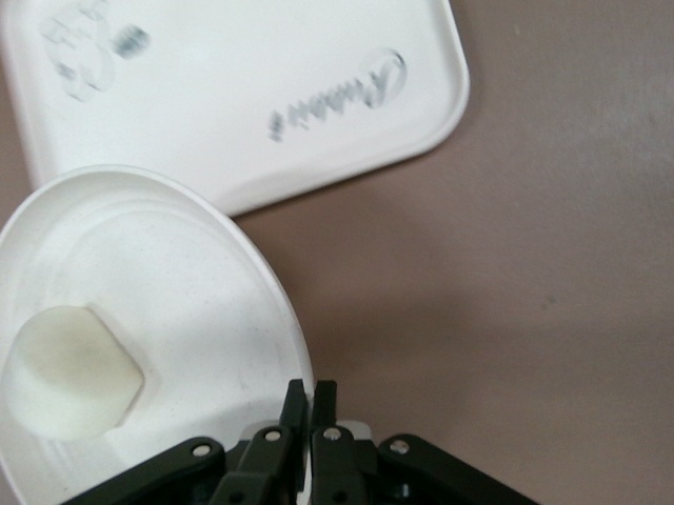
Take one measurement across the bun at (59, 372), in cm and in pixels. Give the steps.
Real span ≈ 6.7 cm
Endpoints: (22, 326), (107, 430)
Apparent span = sqrt((107 - 22)^2 + (430 - 326)^2) = 134 px
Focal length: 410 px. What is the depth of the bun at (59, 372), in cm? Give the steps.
Distance = focal length * real span / apparent span = 410 * 6.7 / 134 = 20.5 cm
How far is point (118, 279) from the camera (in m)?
0.205
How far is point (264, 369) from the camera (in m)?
0.184
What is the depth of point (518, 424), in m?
0.212
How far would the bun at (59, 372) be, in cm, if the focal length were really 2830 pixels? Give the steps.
Distance = focal length * real span / apparent span = 2830 * 6.7 / 134 = 141.5 cm
